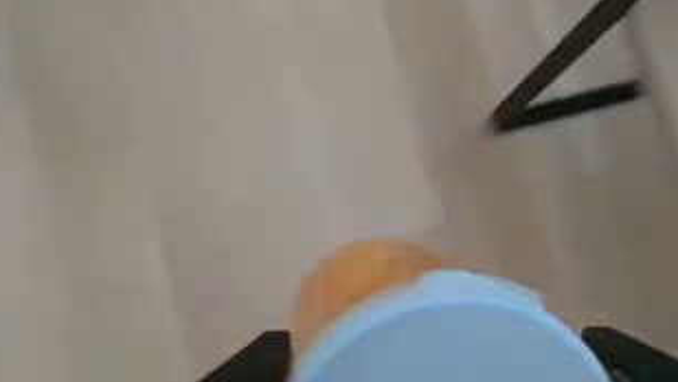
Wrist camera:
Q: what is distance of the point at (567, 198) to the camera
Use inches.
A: Roughly 14.6 in
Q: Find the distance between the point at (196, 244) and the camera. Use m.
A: Roughly 0.353 m
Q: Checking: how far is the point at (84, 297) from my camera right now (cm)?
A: Roughly 34.3 cm
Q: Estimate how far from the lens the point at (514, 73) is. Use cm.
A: Roughly 38.5 cm
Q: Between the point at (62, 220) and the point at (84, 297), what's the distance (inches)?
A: Roughly 1.6 in
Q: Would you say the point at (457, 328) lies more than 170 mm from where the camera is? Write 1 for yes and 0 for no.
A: 0
